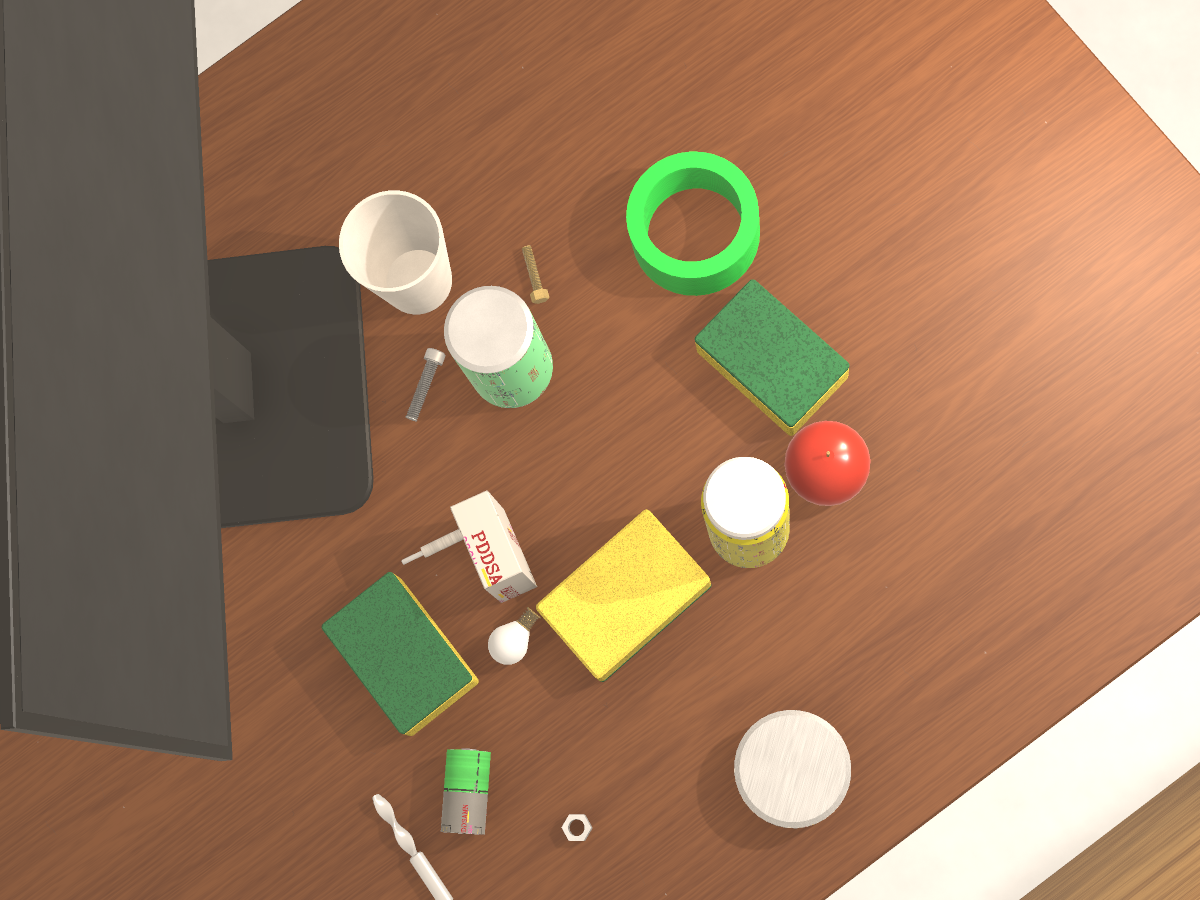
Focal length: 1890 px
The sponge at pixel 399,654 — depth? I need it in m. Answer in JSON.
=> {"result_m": 1.42}
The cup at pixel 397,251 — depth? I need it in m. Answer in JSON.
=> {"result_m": 1.51}
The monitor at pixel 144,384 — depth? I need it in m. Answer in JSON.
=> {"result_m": 1.20}
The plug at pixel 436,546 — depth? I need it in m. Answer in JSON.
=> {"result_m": 1.46}
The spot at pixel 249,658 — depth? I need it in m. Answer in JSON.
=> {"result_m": 1.47}
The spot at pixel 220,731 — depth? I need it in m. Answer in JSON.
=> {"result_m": 1.28}
